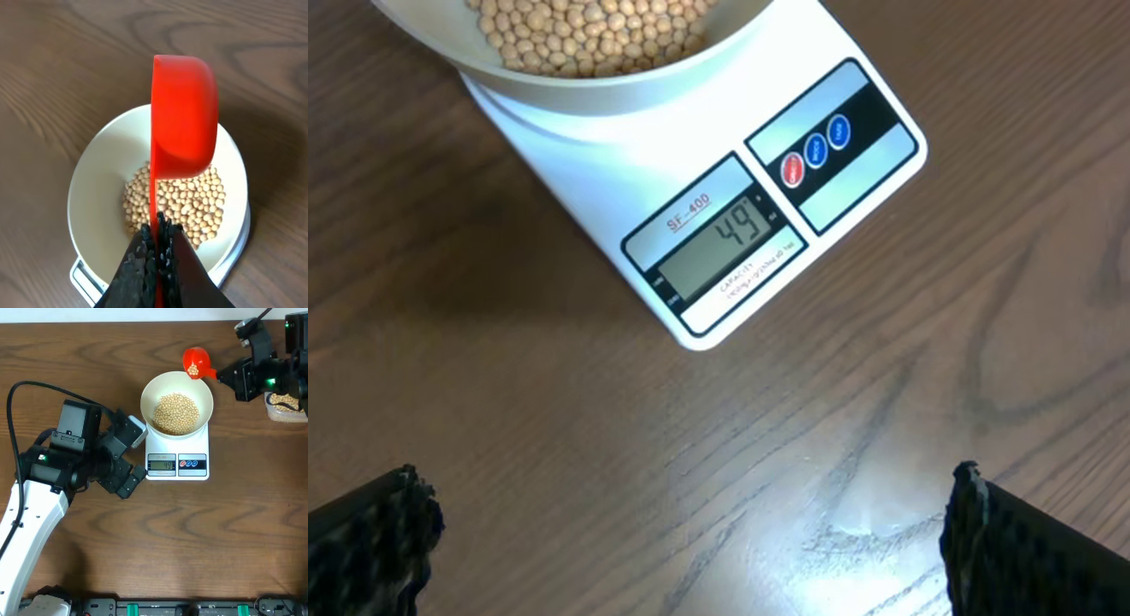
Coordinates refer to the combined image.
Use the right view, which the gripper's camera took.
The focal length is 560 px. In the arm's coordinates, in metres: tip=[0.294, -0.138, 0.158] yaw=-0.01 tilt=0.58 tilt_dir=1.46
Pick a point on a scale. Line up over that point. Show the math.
Scale: at (709, 190)
Where the gripper would land: (670, 428)
Error right in the picture: about 0.015 m
Error up in the picture: about 0.106 m
Picture right, in the arm's axes = (cos(yaw), sin(yaw)) = (cos(-0.01), sin(-0.01)) = (1.000, -0.010)
Picture up, in the arm's axes = (-sin(yaw), cos(yaw)) = (0.010, 1.000)
Move = error right * picture right + error up * picture up = 0.015 * (1.000, -0.010) + 0.106 * (0.010, 1.000) = (0.016, 0.106) m
Target = tip + move = (0.294, -0.138) + (0.016, 0.106) = (0.310, -0.032) m
Distance to move = sqrt(0.016^2 + 0.106^2) = 0.107 m
Lined up to begin with (within 0.02 m)? 0.107 >= 0.02, so no
